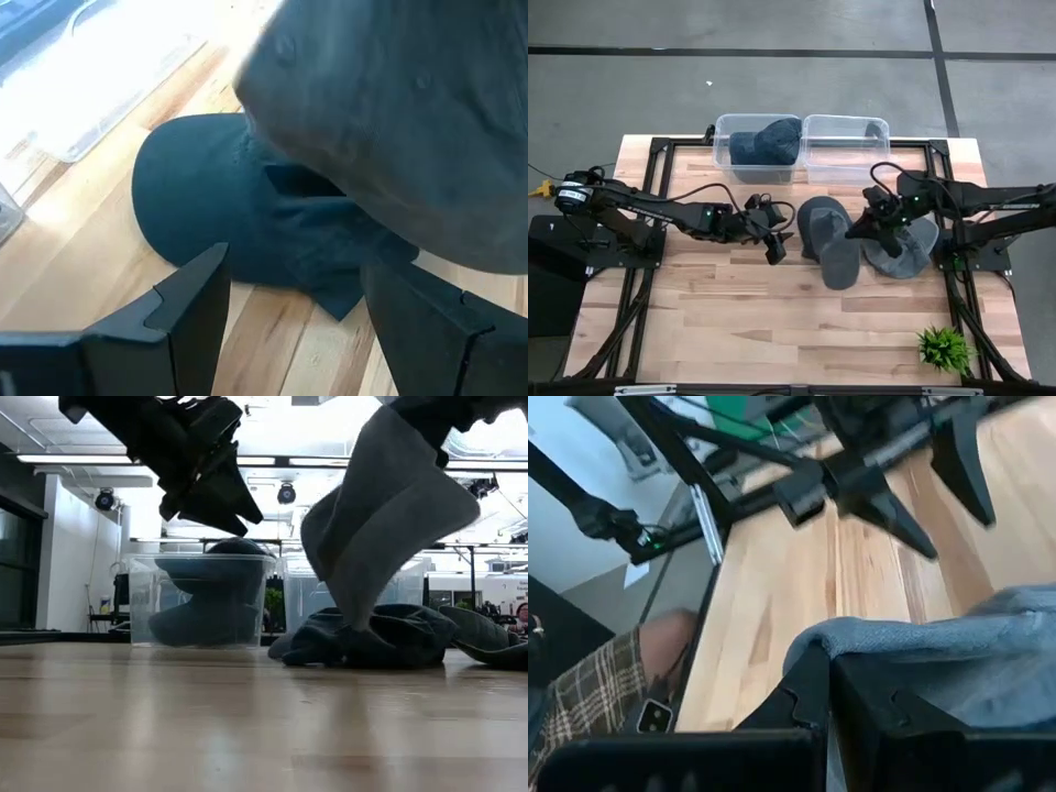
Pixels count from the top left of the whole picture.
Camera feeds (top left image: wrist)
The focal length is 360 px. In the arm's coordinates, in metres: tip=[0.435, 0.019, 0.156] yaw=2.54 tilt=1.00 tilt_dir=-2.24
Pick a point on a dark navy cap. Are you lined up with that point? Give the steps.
Dark navy cap: pixel (234, 220)
Where the gripper would land if lowered vertically: (260, 370)
Gap right in the image ≈ -0.023 m
Gap up in the image ≈ 0.083 m
Image right, in the arm's axes = (cos(yaw), sin(yaw)) = (cos(2.54), sin(2.54)) = (-0.824, 0.566)
Image up, in the arm's axes = (-sin(yaw), cos(yaw)) = (-0.566, -0.824)
Move = gap right × image right + gap up × image up = -0.023 × (-0.824, 0.566) + 0.083 × (-0.566, -0.824) = (-0.028, -0.081) m
New position = tip + move = (0.435, 0.019) + (-0.028, -0.081) = (0.407, -0.062) m
Length of the move = √((-0.028)² + (-0.081)²) = 0.086 m
Lined up (within 0.02 m)? 0.086 ≥ 0.02, so no
